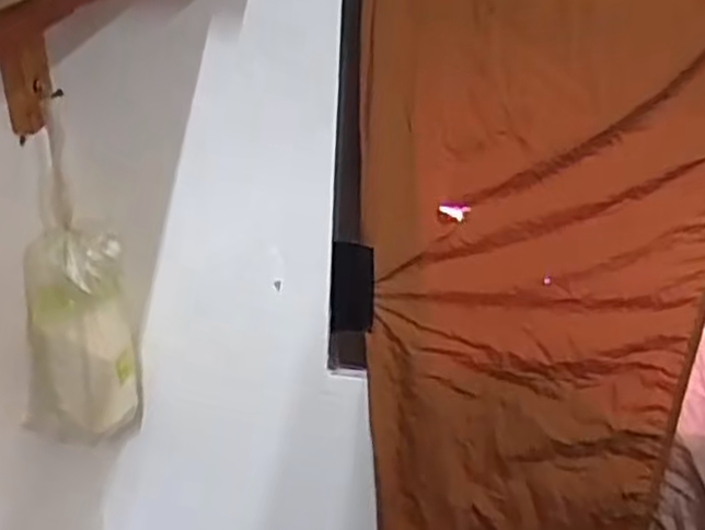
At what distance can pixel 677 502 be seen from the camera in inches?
36.13

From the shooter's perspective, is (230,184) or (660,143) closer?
(660,143)

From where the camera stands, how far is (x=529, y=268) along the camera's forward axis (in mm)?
827

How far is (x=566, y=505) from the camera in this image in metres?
0.946

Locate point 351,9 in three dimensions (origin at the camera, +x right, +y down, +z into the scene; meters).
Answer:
(-0.001, -0.232, 0.742)

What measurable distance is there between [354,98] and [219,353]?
35.8 centimetres

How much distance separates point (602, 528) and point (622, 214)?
0.393m

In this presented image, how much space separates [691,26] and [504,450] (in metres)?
0.495

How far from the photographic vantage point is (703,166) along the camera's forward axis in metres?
0.748

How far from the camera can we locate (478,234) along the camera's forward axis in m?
0.816

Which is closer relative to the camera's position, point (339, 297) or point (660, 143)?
point (660, 143)

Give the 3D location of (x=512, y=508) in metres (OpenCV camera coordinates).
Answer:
(0.189, 0.287, 0.966)

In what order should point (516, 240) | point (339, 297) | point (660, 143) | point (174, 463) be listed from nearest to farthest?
point (660, 143), point (516, 240), point (339, 297), point (174, 463)

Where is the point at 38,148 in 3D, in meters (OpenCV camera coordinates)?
(-0.304, -0.113, 0.793)

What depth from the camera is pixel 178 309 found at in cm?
92.8

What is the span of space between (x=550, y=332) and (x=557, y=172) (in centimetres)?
17.9

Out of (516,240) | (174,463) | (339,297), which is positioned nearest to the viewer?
(516,240)

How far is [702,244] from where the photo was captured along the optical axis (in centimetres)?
77.3

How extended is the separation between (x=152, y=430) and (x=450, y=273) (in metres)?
0.446

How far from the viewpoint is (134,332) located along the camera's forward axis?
0.912 m

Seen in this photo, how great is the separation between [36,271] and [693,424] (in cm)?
69.5

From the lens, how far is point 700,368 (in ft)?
2.754
